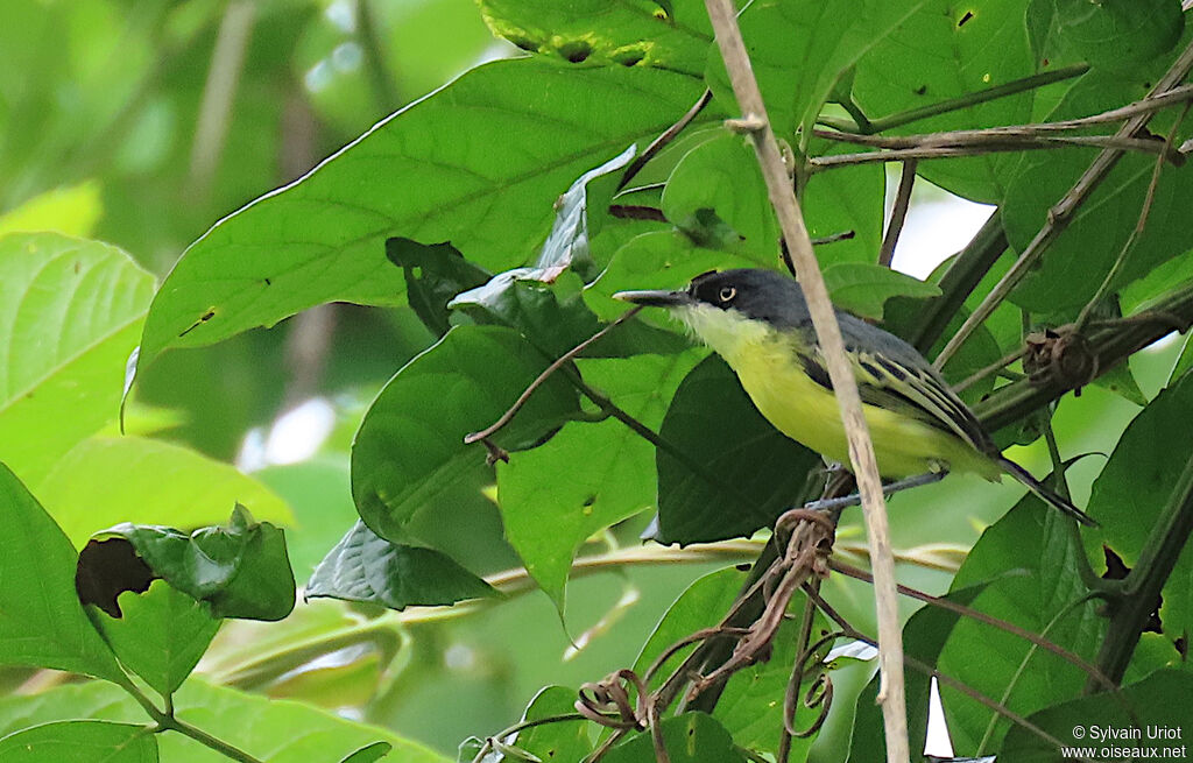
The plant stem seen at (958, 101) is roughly 0.002 metres across.
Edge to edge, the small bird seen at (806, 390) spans 0.026 metres.
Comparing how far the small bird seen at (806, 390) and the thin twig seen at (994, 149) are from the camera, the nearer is the thin twig.
